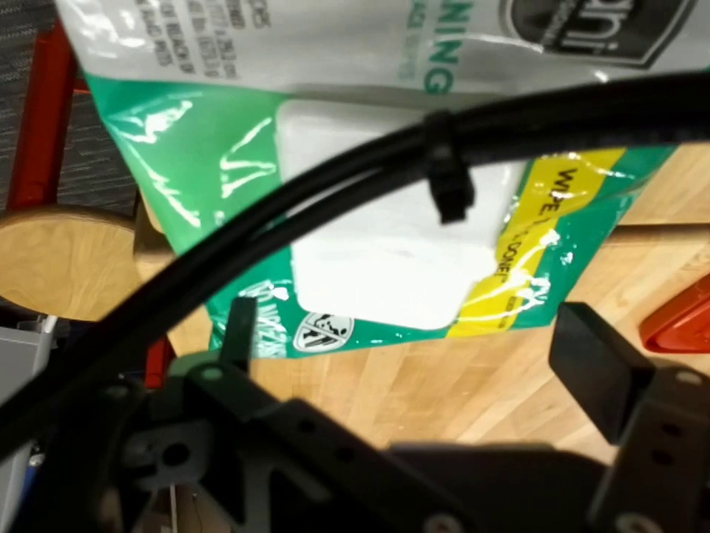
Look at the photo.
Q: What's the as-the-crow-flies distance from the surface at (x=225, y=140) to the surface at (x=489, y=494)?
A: 104 mm
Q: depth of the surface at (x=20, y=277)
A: 816 mm
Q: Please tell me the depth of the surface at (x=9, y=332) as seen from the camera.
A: 1993 mm
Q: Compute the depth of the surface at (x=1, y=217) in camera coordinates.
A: 714 mm
